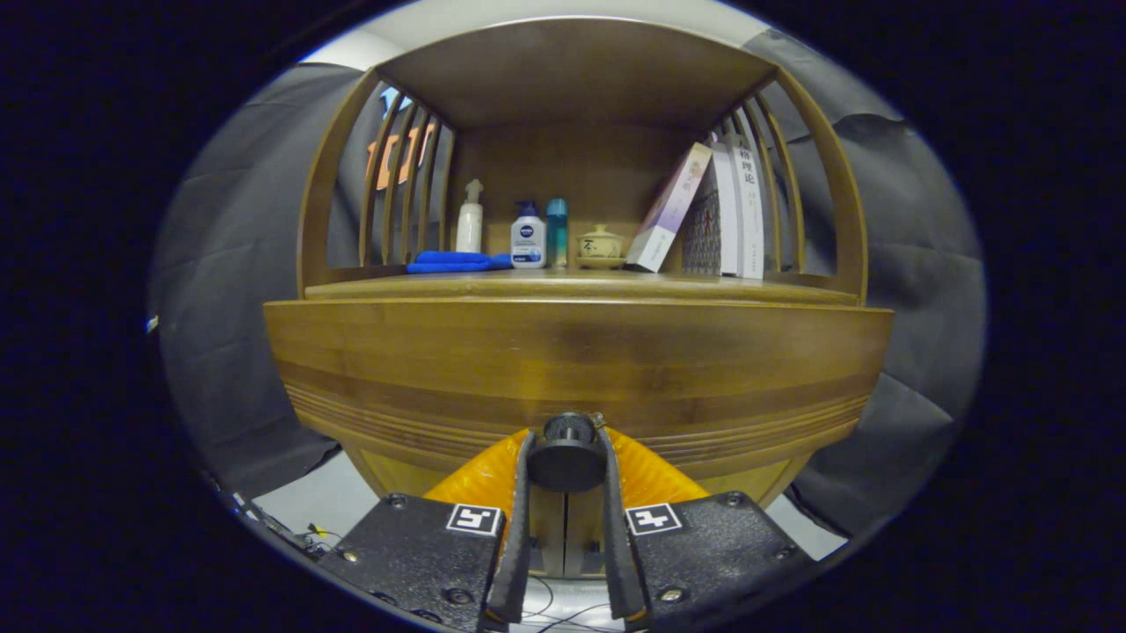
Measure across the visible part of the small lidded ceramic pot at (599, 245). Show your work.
Actual size ≈ 7.1 cm
Opposite edges: (577, 246), (622, 246)
Apparent size = 622 − 577 = 45 px
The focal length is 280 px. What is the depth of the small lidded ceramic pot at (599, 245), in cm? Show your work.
Depth = focal length × actual size ÷ apparent size = 280 × 7.1 ÷ 45 = 44.2 cm
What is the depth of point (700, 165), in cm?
30.3
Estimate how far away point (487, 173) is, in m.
0.47
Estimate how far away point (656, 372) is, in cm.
16.3
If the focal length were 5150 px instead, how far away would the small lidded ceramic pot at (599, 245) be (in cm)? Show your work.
Depth = focal length × actual size ÷ apparent size = 5150 × 7.1 ÷ 45 = 812.6 cm
